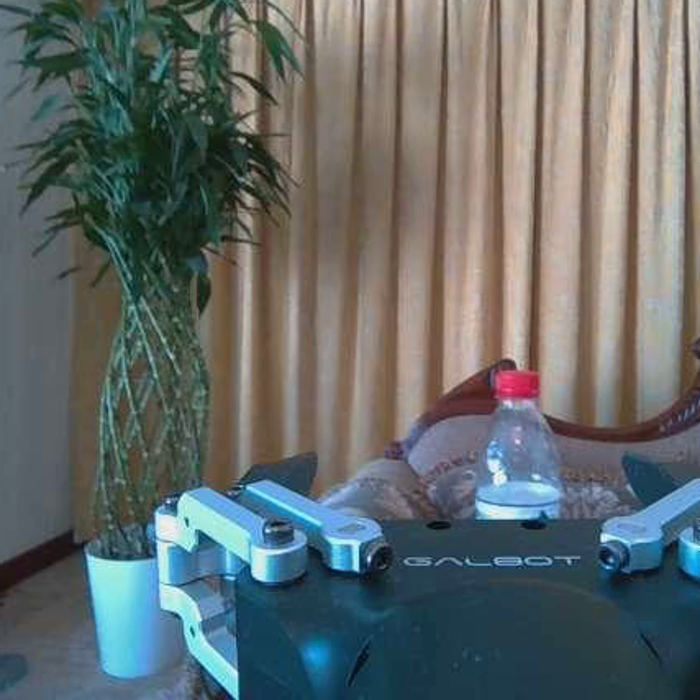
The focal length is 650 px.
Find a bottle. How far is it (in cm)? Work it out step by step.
Location: (520, 448)
Edge pixels: (487, 446), (556, 446)
Apparent size = 556 − 487 = 69 px
True size ≈ 5.2 cm
Distance = focal length × true size / apparent size = 650 × 5.2 / 69 = 49.0 cm
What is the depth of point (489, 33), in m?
2.419
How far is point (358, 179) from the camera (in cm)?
250.0
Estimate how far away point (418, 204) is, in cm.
247.5
